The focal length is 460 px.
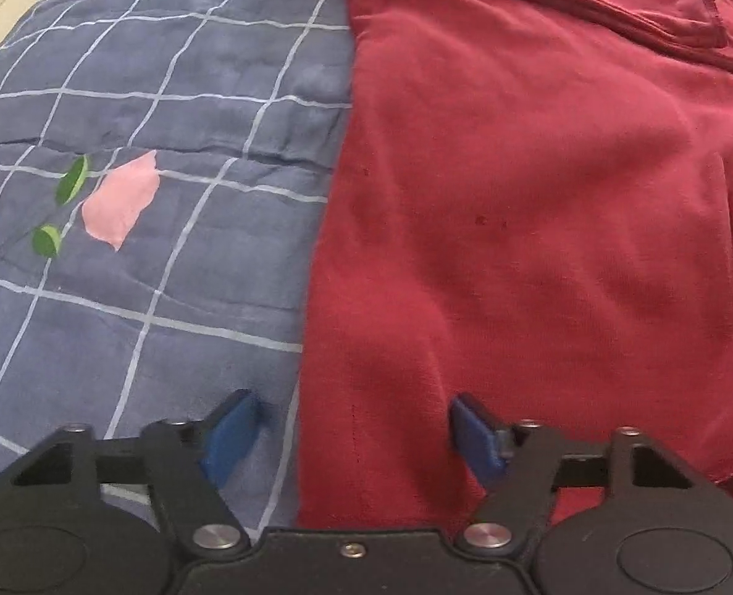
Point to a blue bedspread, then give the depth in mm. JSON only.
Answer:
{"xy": [100, 126], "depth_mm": 214}

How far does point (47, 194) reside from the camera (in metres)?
0.199

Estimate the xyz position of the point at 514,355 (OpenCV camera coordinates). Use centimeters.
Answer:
(5.8, 2.3, 17.6)

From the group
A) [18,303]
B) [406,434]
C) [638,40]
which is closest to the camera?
[406,434]

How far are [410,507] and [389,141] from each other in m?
0.146

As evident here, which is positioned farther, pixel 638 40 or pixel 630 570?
pixel 638 40

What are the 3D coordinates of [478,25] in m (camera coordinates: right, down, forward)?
(0.068, -0.162, 0.237)

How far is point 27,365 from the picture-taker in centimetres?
16.4

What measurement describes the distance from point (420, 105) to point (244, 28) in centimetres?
13.3

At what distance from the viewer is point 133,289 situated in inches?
7.12

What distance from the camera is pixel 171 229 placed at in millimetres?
192

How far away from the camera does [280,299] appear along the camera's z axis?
181mm

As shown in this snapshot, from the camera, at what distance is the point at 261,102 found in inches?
8.75

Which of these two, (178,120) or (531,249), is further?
(178,120)

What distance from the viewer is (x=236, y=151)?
8.23 inches

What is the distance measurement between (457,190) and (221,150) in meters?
0.113

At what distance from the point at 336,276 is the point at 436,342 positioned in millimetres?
44

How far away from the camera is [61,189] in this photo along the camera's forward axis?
20.0cm
